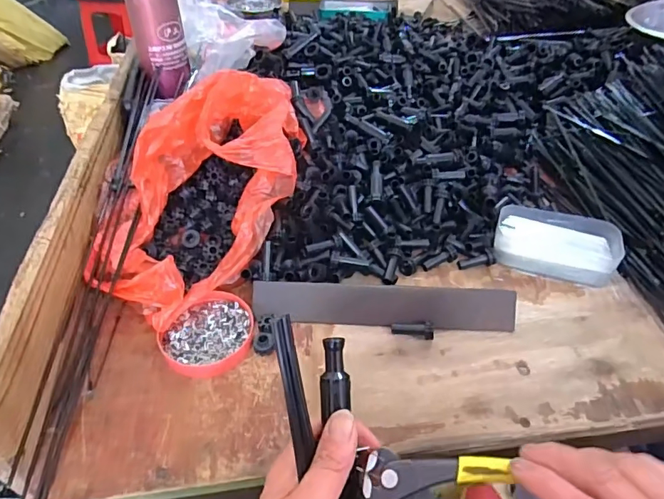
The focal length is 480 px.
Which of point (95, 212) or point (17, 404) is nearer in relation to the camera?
point (17, 404)

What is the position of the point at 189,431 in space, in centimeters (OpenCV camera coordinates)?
(-10.9, 13.9, 36.3)

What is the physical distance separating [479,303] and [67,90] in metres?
1.02

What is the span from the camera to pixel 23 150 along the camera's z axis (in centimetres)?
207.7

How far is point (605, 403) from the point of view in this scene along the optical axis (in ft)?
1.26

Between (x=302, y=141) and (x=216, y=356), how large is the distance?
0.840ft

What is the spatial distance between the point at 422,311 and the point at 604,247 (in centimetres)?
21.6

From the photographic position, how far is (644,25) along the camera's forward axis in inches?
31.79

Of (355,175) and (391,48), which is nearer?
(355,175)

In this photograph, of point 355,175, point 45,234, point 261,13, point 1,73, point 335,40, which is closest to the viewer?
point 45,234

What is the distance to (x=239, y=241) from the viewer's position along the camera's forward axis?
0.44 m

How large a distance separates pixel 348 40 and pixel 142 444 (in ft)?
2.11

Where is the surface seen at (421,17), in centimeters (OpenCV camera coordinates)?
(19.6, -50.9, 104.4)

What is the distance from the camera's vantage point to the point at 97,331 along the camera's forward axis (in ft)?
1.39

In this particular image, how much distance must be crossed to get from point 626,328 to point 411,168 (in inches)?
10.54

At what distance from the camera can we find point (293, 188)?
0.48m

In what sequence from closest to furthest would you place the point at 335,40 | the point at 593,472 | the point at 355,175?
the point at 593,472 → the point at 355,175 → the point at 335,40

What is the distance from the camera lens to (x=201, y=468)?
0.34 meters

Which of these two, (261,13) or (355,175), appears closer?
(355,175)

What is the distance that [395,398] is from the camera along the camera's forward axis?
387mm

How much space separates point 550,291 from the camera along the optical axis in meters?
0.48

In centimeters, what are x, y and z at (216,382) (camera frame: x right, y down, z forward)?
(-9.6, 11.0, 39.6)

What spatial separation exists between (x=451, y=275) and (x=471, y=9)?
34.12 inches
